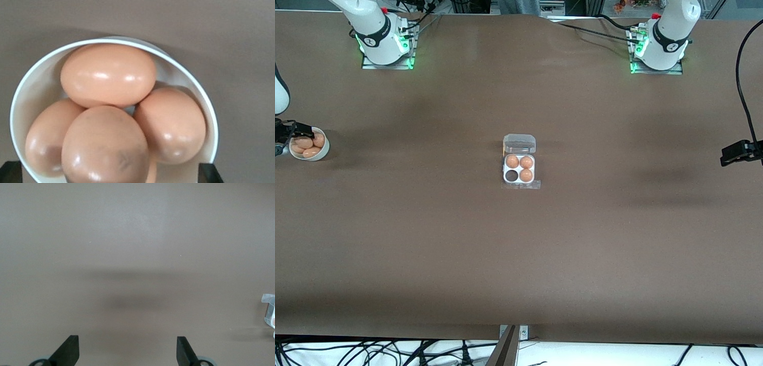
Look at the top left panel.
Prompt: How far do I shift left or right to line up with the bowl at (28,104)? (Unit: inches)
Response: 2.1 in left.

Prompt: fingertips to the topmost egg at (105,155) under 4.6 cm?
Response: Yes.

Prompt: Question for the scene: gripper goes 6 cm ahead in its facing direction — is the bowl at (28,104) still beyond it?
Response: No.

